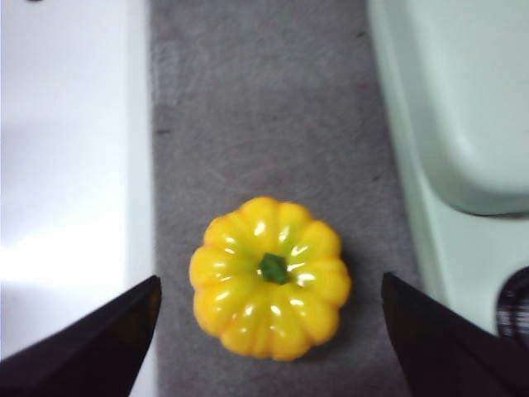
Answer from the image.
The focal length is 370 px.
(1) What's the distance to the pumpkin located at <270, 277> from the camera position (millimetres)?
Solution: Its depth is about 157 millimetres.
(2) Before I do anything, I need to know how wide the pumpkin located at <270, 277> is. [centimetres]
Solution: My estimate is 6.8 centimetres.
